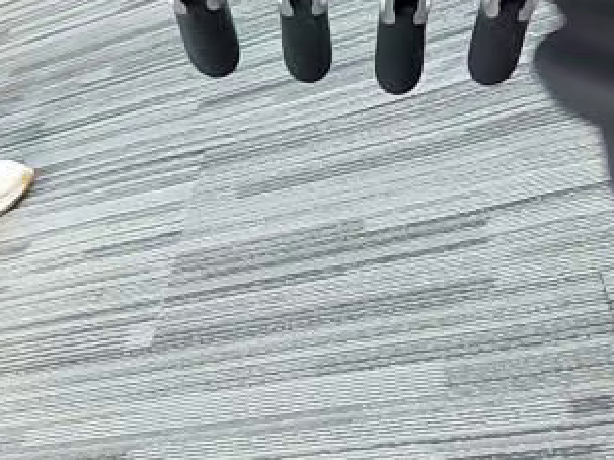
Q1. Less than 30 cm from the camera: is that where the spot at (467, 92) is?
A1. No.

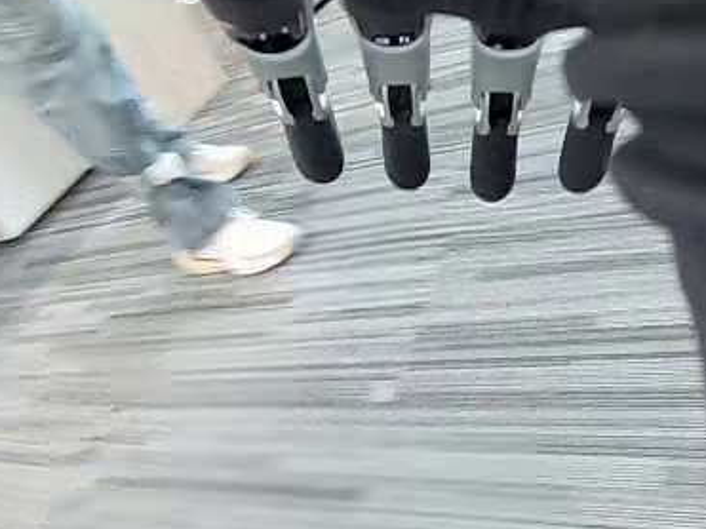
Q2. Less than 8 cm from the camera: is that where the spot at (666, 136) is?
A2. Yes.

